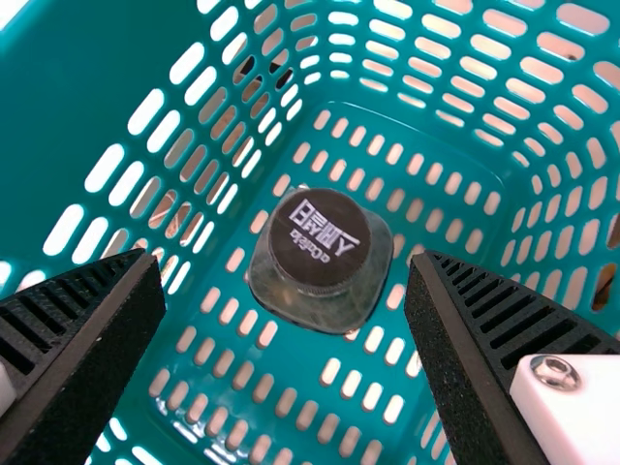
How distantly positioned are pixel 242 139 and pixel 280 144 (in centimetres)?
5.7

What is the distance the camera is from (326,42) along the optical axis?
28.5 centimetres

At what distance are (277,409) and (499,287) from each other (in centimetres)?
23.5

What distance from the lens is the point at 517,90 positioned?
252 mm

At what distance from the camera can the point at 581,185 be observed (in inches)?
9.26

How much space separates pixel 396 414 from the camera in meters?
0.279

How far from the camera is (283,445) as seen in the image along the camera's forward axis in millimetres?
276

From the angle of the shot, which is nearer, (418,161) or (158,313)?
(158,313)

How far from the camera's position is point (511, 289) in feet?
0.305

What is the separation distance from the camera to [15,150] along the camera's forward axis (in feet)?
0.464

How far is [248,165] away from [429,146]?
158mm

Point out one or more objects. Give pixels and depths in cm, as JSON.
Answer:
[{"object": "black-capped bottle", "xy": [321, 242], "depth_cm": 14.2}, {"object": "basket", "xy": [77, 58], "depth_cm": 14.7}]

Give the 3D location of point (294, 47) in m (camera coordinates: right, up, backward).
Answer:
(-0.012, 0.130, -0.273)

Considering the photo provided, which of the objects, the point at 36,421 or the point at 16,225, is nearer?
the point at 36,421

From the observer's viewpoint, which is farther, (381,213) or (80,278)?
(381,213)

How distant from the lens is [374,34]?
271mm

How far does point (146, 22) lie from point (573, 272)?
247 millimetres

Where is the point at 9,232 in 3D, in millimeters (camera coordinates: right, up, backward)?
(-123, -3, -152)
